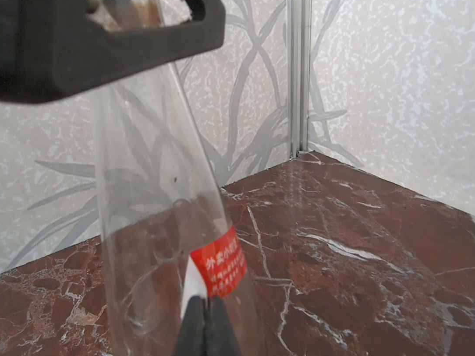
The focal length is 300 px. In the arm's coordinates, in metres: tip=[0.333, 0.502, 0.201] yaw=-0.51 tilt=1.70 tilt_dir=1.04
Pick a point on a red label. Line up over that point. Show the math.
Red label: at (222, 261)
Spot straight below the gripper: (205, 308)
Gap right in the picture ≈ 0.006 m
Gap up in the picture ≈ 0.006 m
Picture right, in the arm's axes = (cos(yaw), sin(yaw)) = (cos(-0.51), sin(-0.51)) = (0.873, -0.488)
Picture up, in the arm's axes = (-sin(yaw), cos(yaw)) = (0.488, 0.873)
Move = gap right * picture right + gap up * picture up = 0.006 * (0.873, -0.488) + 0.006 * (0.488, 0.873) = (0.008, 0.002) m
New position = tip + move = (0.333, 0.502) + (0.008, 0.002) = (0.341, 0.504) m
Distance to move = sqrt(0.008^2 + 0.002^2) = 0.008 m
Already lined up (within 0.02 m)? 0.008 < 0.02, so yes
